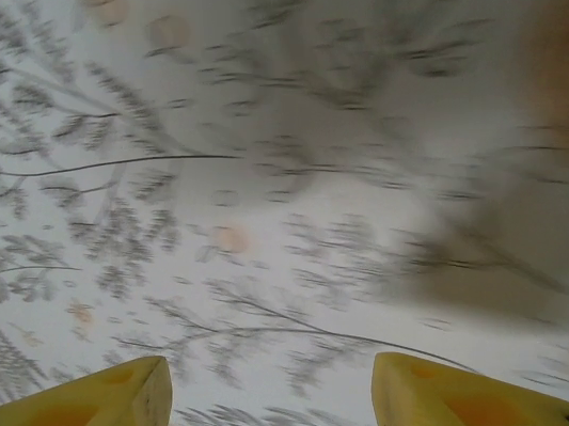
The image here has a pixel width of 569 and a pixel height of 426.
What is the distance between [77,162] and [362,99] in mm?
89

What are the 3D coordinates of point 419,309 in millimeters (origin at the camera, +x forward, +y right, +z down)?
(103, 33, 24)

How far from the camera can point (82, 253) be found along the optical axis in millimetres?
148

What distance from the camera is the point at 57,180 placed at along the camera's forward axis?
0.435 feet

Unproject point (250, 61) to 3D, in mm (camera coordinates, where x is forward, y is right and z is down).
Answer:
(87, -7, -32)

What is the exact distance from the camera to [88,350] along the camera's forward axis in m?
0.188

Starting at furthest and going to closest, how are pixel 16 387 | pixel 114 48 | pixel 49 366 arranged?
1. pixel 16 387
2. pixel 49 366
3. pixel 114 48

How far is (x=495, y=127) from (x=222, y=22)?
5.7 cm

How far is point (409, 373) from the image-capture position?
0.079m

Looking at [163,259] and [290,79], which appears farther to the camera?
[163,259]

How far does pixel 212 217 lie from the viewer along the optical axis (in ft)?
0.374

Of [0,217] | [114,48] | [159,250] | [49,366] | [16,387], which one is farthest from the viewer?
[16,387]

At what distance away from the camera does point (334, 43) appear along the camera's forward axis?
0.259ft

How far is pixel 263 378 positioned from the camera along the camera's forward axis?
0.473 feet

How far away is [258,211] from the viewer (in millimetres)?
107

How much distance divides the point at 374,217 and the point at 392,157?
0.015m

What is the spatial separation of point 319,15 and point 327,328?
8.1 cm

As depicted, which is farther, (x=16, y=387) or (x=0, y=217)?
(x=16, y=387)

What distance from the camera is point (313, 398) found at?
0.139 m

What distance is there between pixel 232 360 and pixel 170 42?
0.345 ft

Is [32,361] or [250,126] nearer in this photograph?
[250,126]

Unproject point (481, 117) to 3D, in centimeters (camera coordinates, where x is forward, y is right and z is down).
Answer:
(7.6, 3.5, -1.7)
